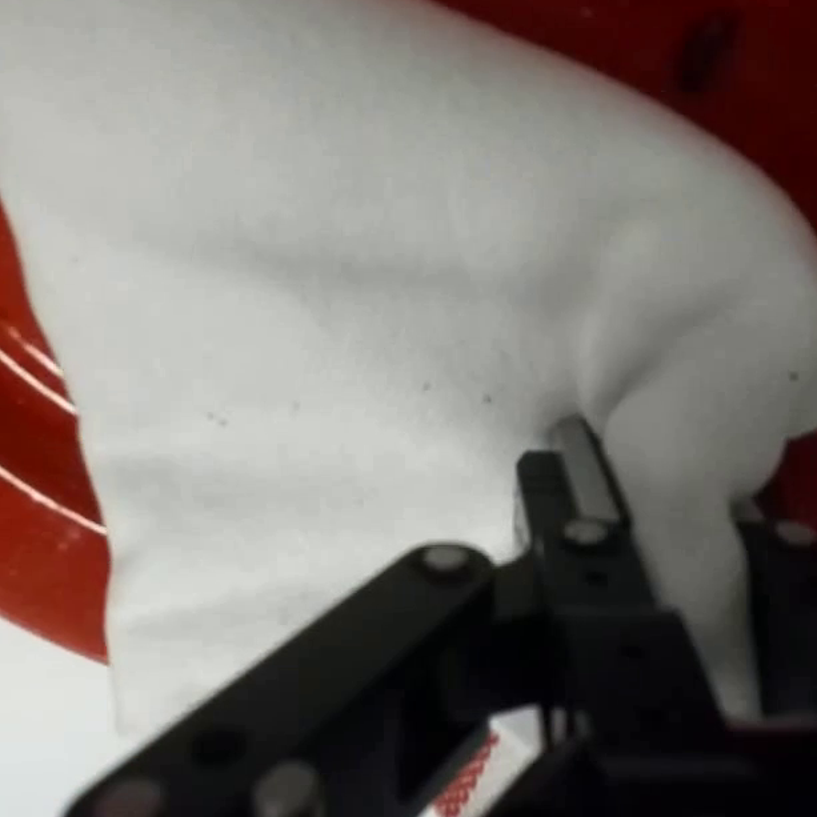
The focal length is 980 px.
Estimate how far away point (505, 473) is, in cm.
17.1
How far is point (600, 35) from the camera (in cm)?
15.9
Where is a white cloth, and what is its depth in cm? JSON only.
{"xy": [391, 248], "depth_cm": 16.2}
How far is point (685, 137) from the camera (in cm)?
15.2
